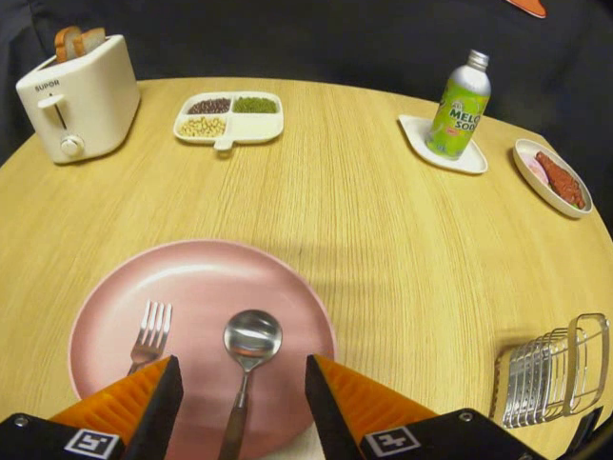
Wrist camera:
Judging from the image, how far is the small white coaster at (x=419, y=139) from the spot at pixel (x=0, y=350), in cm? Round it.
65 cm
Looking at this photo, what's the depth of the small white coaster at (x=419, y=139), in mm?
471 mm
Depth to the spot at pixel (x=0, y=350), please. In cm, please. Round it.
17 cm
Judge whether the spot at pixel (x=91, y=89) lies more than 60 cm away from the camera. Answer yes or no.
no
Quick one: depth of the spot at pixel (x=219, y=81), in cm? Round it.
59 cm
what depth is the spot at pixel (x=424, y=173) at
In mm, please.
419 mm
